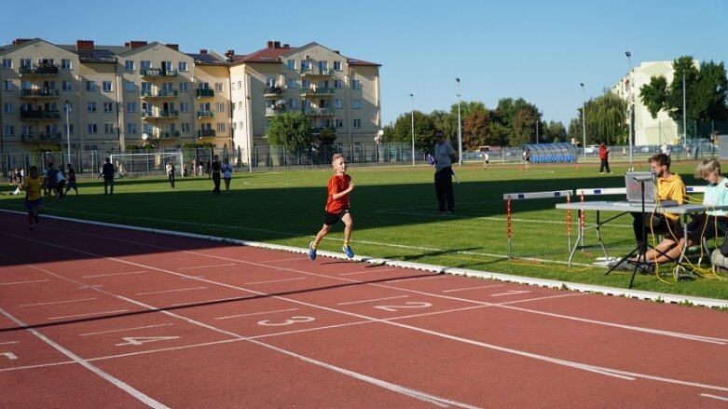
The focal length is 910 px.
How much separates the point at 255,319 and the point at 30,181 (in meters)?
16.9

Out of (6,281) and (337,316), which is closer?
(337,316)

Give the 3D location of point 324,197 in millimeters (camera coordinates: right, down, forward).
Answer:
(-1606, -306, 37125)

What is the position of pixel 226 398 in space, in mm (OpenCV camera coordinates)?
(-1095, 1539, 7188)

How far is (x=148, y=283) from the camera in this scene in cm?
1403

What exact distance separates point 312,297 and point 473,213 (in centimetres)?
1343

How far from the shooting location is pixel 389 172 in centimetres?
7388

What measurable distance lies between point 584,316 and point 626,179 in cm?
335

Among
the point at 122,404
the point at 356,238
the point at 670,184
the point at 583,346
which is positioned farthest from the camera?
the point at 356,238

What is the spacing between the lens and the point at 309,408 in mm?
6820

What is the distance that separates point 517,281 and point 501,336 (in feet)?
12.0

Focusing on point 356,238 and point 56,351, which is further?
point 356,238

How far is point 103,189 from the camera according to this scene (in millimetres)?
57750

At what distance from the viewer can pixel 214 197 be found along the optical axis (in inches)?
1623

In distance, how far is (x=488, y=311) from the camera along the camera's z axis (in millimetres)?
10750

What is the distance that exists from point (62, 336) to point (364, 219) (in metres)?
15.4

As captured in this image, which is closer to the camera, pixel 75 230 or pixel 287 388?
pixel 287 388

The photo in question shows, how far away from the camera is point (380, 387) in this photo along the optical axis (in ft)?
24.3

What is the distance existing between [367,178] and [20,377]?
2087 inches

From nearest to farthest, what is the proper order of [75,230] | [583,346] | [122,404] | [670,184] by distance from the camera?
[122,404]
[583,346]
[670,184]
[75,230]

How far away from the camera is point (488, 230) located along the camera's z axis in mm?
20266

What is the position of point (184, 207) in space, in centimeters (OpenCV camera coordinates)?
(-679, 11, 3416)

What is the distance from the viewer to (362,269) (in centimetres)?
1495
